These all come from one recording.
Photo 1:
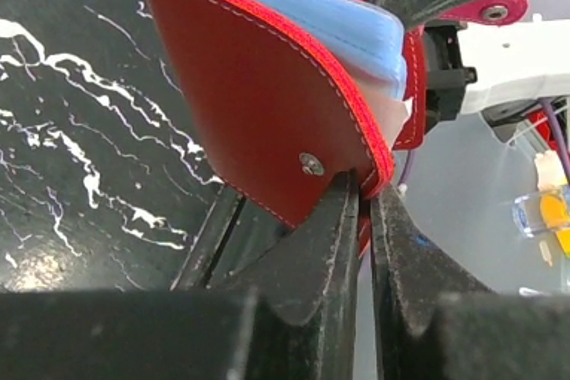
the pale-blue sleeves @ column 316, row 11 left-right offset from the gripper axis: Left: 1.1cm.
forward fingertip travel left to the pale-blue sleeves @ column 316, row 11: 2.5cm.
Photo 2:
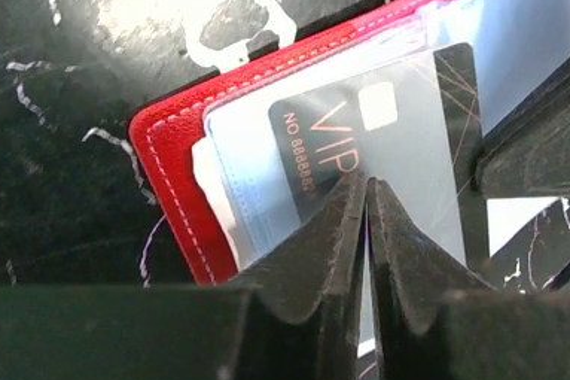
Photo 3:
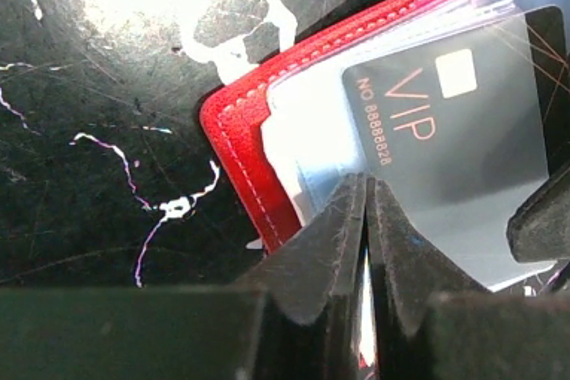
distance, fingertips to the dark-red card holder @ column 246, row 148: 3.4cm.
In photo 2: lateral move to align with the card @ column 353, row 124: Left: 0.3cm.
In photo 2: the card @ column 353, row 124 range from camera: 15.1cm.
